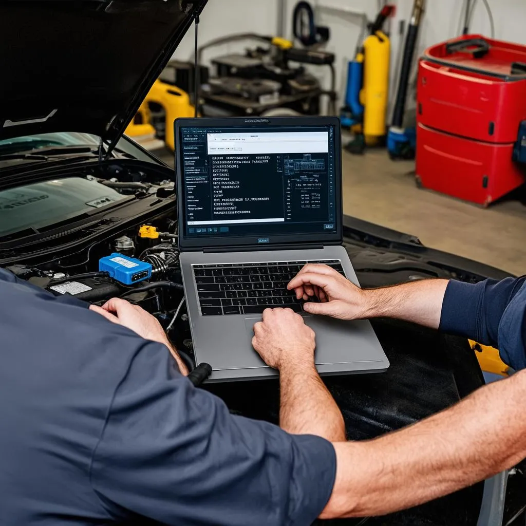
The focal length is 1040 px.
Would you mind estimating how wide the silver laptop is?
a. 7 centimeters b. 12 centimeters c. 32 centimeters d. 20 centimeters
c
Tell me how long the laptop keyboard is, end to end.
a. 28 centimeters b. 42 centimeters
a
How long is it, the yellow gas cylinder?
a. 54 centimeters b. 90 centimeters c. 256 centimeters d. 152 centimeters
a
From where this photo was taken, how far away is the laptop keyboard?
a. 197 centimeters b. 55 centimeters c. 104 centimeters d. 29 centimeters
a
What's farther from the viewpoint: the silver laptop or the yellow gas cylinder?
a. the silver laptop b. the yellow gas cylinder
b
